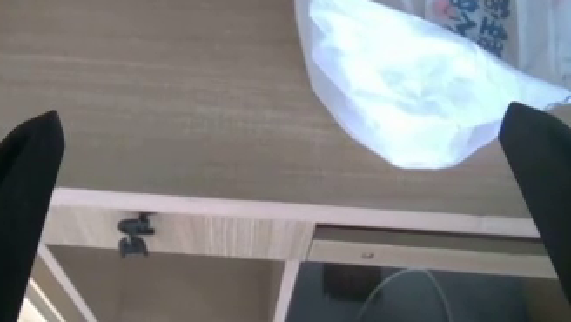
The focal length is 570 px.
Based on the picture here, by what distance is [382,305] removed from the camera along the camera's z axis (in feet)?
3.83

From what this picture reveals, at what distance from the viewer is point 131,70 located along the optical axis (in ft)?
1.66

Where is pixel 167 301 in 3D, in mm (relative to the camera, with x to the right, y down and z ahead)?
(-208, 247, 997)

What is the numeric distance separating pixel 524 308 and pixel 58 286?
0.88 metres

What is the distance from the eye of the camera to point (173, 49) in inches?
20.61

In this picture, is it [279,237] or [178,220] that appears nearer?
[178,220]

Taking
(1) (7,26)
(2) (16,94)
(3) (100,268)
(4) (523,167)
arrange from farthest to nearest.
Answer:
(3) (100,268) → (1) (7,26) → (2) (16,94) → (4) (523,167)

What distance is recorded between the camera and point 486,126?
0.44 meters

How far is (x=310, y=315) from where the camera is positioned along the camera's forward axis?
114.0 cm

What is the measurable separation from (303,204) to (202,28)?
0.20m

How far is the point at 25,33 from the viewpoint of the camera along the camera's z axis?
51.7 cm

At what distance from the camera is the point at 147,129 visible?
1.549ft

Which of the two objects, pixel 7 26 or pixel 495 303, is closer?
pixel 7 26

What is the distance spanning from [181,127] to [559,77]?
309mm

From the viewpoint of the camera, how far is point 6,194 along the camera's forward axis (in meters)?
0.10

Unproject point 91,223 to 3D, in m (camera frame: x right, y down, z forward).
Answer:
(-0.178, 0.058, 0.512)

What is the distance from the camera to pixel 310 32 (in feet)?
1.33

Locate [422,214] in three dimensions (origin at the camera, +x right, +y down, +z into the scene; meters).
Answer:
(0.102, 0.042, 0.458)

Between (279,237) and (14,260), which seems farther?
(279,237)

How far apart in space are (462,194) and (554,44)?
15.4cm

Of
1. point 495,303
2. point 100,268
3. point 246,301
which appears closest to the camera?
point 100,268

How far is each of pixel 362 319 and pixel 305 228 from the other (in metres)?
0.68

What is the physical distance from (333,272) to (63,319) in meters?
0.54
